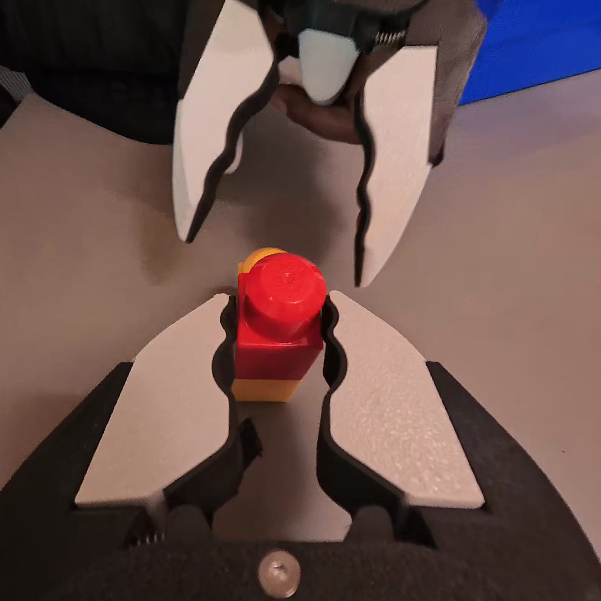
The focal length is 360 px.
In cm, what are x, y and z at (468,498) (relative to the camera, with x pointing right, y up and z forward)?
(2.9, -3.5, 6.3)

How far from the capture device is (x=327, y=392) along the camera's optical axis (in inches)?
7.72

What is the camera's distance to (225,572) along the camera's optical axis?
0.047 meters

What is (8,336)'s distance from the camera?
0.653ft

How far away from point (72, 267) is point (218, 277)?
3.73 inches

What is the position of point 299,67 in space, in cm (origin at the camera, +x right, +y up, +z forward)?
(-0.2, 11.9, 19.5)

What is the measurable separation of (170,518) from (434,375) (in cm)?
6.7

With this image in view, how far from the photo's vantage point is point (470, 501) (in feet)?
0.204

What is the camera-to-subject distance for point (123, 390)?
8.1 centimetres

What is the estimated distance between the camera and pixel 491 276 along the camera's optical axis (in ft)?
0.792

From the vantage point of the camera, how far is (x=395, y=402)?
0.269 feet

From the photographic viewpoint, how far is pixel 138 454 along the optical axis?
6.6 centimetres

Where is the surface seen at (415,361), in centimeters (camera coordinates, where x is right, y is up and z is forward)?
(3.0, -1.7, 9.5)

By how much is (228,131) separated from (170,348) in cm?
9.8

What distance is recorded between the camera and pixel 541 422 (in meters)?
0.195

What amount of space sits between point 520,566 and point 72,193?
30.7cm

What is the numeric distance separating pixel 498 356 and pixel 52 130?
36.5 cm
